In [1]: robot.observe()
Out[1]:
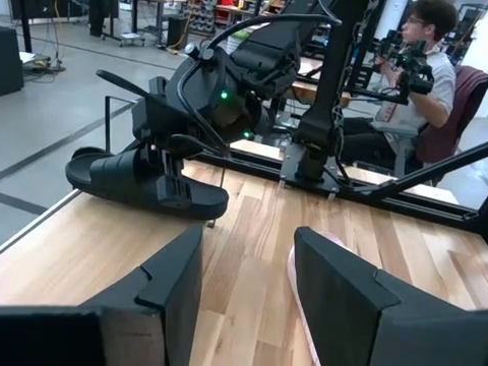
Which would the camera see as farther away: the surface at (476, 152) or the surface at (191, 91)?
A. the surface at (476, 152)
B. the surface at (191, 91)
A.
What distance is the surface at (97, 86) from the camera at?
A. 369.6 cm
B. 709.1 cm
A.
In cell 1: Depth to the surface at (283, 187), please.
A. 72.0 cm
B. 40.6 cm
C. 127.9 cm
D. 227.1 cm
A.
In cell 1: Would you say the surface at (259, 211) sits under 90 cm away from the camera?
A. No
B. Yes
B.
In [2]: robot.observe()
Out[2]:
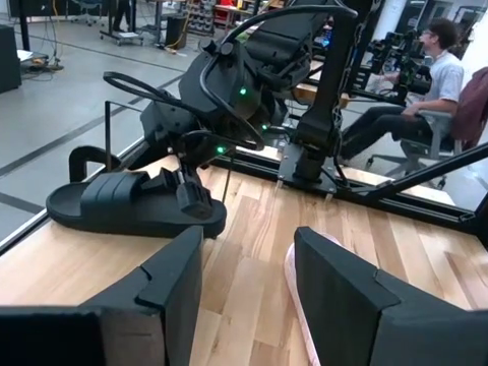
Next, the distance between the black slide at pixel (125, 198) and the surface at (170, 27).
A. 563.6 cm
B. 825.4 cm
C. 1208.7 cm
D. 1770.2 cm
A.
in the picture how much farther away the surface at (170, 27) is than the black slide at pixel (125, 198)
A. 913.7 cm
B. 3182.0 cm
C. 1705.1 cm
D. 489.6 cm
D.
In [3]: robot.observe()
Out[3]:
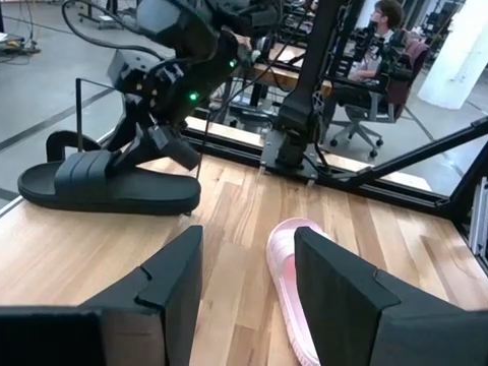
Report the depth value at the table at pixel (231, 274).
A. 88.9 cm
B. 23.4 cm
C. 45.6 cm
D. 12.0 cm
C.
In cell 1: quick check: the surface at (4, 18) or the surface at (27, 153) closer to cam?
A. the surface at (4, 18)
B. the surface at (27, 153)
B.
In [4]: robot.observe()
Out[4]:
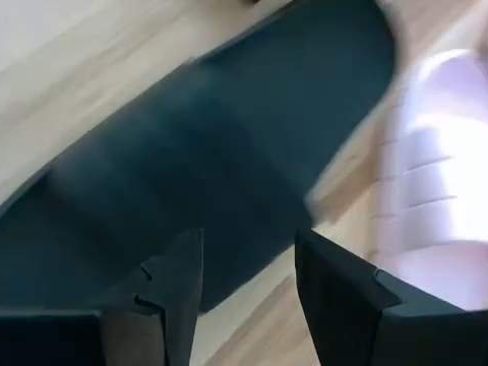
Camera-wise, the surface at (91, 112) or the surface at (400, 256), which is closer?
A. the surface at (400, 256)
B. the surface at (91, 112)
B.
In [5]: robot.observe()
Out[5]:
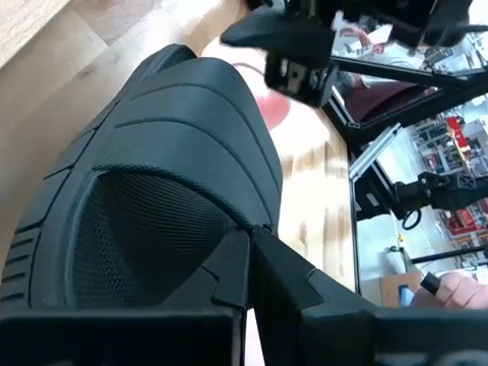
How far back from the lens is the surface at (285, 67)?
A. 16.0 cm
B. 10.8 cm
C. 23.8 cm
C.
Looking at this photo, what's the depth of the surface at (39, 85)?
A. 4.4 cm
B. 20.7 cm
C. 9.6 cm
B.
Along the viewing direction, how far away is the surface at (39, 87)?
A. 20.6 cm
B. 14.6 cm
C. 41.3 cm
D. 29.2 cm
A.
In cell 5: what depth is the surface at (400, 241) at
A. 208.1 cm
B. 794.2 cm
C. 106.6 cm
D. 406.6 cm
D.
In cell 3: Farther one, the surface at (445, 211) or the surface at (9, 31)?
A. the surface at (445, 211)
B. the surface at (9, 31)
B.
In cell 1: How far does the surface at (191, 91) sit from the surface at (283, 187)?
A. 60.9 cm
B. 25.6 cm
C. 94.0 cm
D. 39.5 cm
D.
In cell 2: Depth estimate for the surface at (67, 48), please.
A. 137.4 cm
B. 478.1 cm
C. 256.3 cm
B.
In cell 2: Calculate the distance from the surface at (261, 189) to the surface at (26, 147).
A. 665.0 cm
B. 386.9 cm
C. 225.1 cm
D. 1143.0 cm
C.
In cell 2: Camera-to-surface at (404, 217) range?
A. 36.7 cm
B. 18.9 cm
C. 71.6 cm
C.
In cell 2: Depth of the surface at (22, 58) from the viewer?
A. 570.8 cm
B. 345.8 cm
B.
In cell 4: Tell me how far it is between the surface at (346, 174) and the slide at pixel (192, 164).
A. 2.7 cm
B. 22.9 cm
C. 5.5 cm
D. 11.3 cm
D.
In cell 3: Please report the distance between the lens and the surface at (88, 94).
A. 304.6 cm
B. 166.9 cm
A.
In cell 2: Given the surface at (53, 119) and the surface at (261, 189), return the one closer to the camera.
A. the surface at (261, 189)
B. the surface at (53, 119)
A.
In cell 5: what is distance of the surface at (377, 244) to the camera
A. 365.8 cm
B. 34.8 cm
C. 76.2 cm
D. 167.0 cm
A.
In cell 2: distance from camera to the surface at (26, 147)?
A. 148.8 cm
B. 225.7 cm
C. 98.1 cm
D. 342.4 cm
B.
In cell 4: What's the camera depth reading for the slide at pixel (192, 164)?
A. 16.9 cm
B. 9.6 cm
A.
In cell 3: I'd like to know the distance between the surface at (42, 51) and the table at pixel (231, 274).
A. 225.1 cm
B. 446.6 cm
B.
